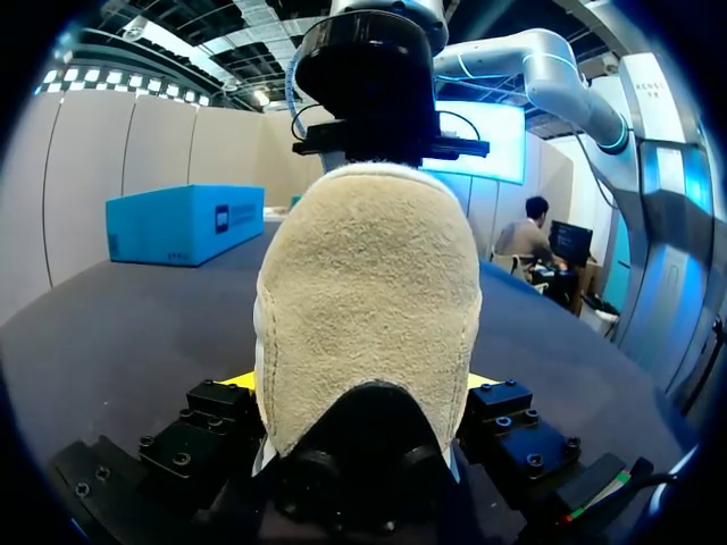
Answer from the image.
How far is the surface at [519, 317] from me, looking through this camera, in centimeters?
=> 27.2 cm
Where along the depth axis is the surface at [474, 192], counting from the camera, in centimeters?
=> 192.4 cm
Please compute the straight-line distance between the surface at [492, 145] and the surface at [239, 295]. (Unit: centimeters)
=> 192.5 cm
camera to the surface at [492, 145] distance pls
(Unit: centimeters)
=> 142.3 cm
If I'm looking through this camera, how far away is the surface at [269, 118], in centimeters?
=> 219.4 cm
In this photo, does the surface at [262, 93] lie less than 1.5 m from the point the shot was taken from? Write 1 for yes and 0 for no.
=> 0
